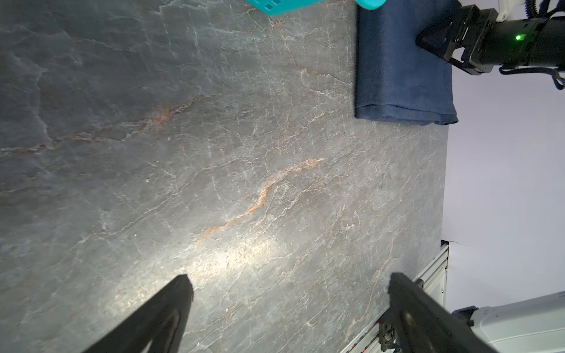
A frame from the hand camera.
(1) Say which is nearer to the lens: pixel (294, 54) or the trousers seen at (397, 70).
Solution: pixel (294, 54)
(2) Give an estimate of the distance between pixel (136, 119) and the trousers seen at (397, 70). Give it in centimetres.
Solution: 33.3 cm
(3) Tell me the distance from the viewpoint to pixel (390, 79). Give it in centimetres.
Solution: 28.6 cm
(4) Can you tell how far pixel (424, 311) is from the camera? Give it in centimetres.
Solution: 7.1 cm
